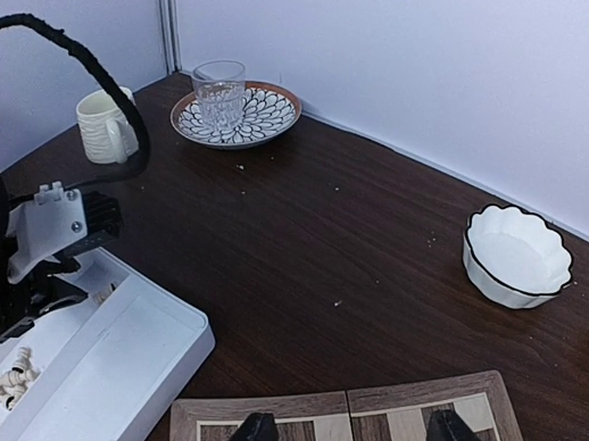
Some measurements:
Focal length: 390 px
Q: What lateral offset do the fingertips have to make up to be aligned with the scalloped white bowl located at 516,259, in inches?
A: Right by 8.1 in
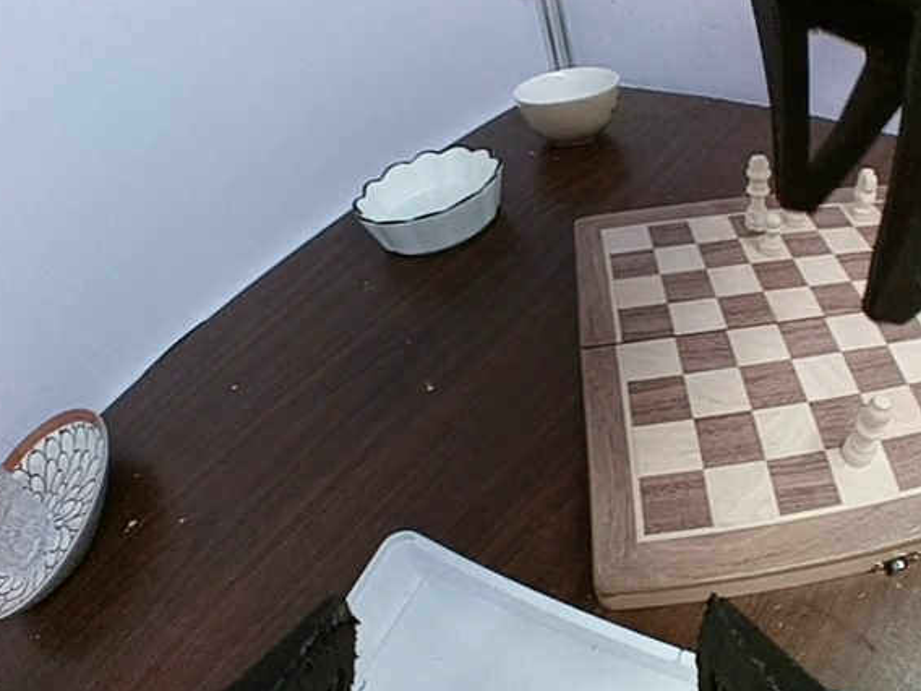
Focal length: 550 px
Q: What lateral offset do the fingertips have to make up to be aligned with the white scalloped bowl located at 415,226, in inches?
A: Left by 3.6 in
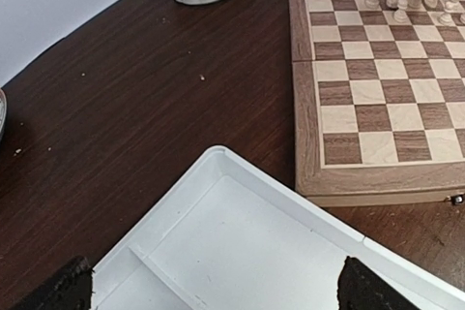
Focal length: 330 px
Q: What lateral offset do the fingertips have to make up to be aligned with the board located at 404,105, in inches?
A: Right by 6.6 in
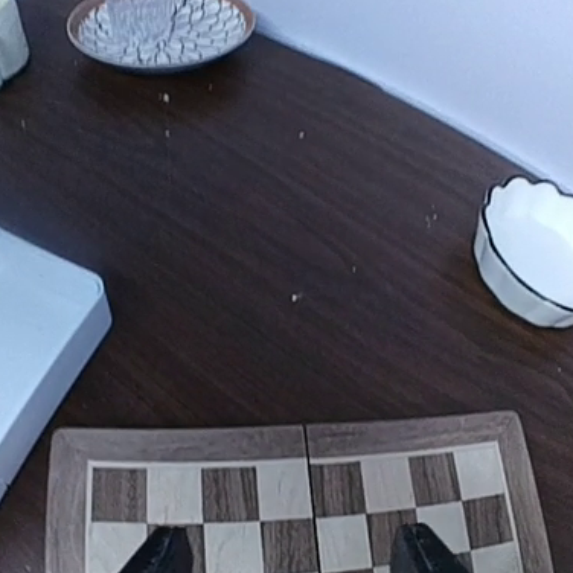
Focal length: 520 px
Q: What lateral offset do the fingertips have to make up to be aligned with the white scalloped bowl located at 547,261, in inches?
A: Right by 9.0 in
